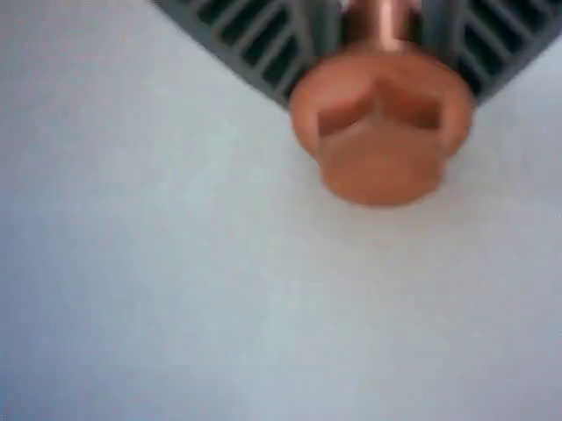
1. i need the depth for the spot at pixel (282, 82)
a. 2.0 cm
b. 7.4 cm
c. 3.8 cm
b. 7.4 cm
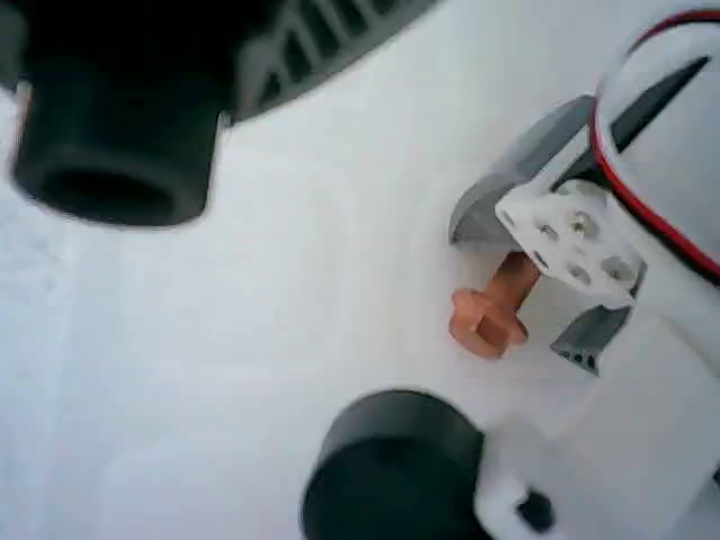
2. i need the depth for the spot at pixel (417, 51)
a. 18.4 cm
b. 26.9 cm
b. 26.9 cm
